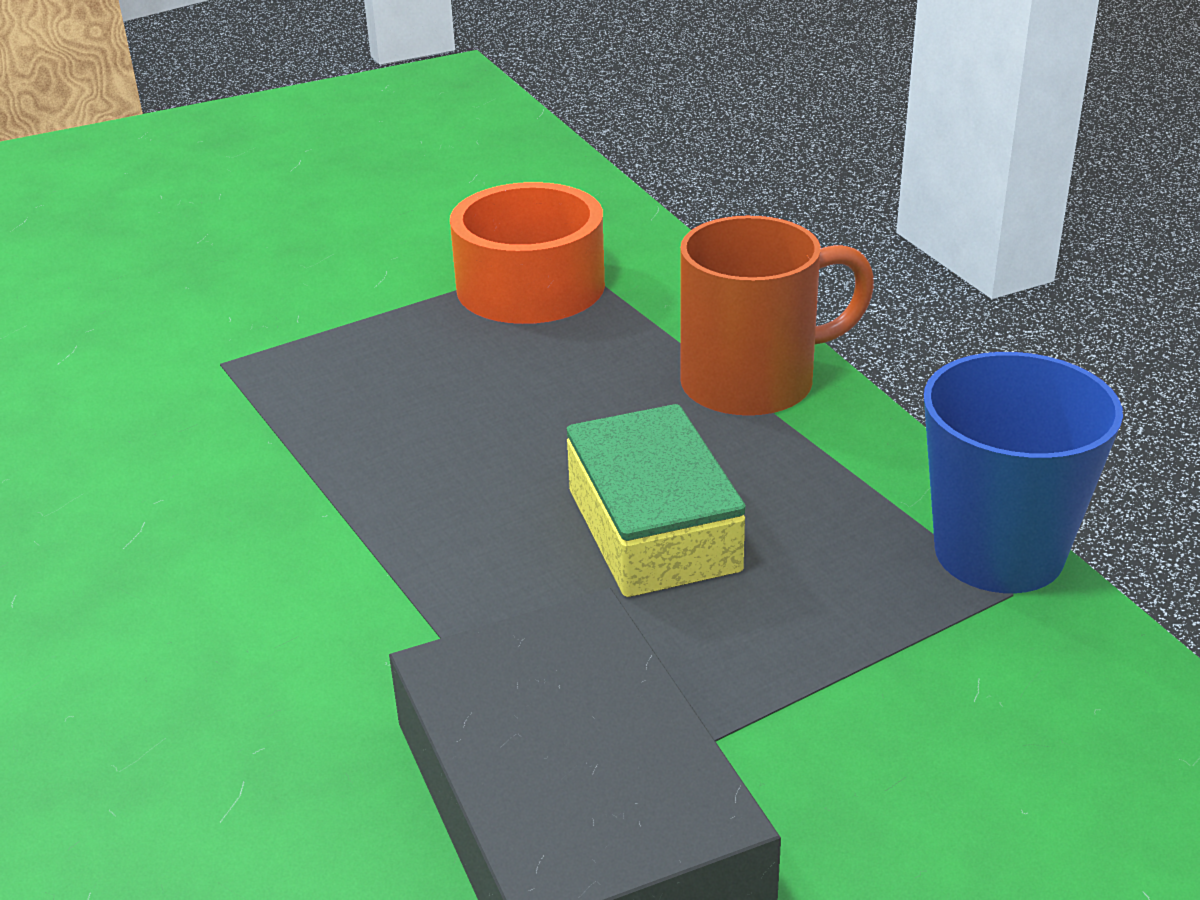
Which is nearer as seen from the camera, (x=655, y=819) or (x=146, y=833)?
(x=655, y=819)

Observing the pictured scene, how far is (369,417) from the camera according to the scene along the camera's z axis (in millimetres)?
825

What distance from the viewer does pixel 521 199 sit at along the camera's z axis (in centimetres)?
94.7

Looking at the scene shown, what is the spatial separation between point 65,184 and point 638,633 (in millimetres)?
665

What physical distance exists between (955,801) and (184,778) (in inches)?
12.01

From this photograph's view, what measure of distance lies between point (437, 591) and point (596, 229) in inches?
11.16

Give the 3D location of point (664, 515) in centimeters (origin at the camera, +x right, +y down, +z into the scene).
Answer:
(2.9, 2.9, 68.1)

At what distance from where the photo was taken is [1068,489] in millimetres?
649

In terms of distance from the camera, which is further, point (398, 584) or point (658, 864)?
point (398, 584)

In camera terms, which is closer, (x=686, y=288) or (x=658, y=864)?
(x=658, y=864)

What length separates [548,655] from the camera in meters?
0.61

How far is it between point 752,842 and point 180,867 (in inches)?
8.58

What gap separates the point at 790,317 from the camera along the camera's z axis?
2.584 feet

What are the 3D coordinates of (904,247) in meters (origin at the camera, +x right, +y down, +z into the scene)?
(0.477, -0.317, 2.399)

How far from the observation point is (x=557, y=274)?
2.913 ft

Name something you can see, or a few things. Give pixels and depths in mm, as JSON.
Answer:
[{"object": "cup", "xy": [1010, 494], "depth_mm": 650}, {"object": "mug", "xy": [757, 318], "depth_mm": 782}]

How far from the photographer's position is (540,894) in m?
0.51

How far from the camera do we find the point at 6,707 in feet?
2.14
